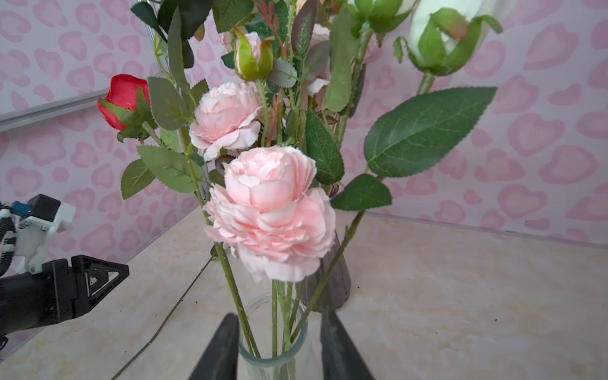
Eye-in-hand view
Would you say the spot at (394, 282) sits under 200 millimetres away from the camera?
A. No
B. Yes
A. No
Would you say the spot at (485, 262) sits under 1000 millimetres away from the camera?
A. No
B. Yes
B. Yes
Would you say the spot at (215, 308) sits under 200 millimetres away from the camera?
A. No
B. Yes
A. No
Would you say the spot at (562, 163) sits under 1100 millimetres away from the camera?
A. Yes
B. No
A. Yes
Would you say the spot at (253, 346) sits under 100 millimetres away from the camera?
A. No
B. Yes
A. No
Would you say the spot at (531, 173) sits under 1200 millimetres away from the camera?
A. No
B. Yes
B. Yes
